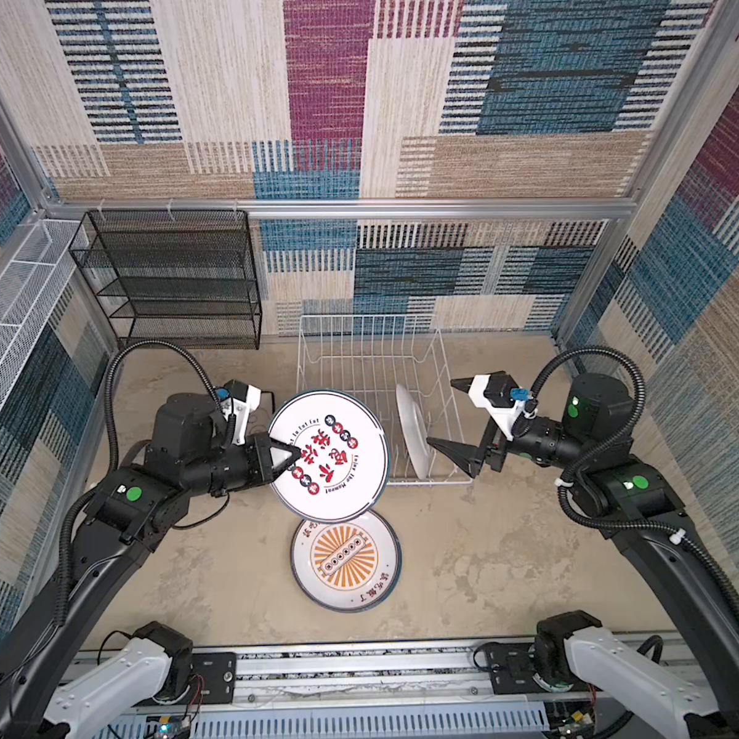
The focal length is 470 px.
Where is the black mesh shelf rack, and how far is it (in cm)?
(164, 279), 111.7 cm
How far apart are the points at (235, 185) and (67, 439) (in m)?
0.663
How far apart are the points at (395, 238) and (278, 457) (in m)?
0.624
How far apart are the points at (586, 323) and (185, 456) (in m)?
1.052
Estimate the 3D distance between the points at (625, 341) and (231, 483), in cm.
91.3
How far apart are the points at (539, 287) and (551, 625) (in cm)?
78.9
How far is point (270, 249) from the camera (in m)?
1.068
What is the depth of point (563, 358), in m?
0.507
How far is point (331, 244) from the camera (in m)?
1.059
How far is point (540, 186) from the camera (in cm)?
95.4
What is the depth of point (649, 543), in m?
0.467
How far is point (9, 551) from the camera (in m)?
0.844
